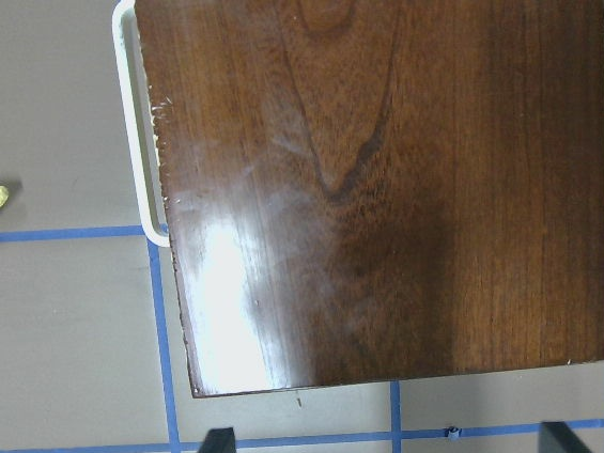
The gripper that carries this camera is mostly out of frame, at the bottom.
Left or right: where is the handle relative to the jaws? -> left
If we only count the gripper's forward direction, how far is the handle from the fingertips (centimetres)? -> 19.2 centimetres
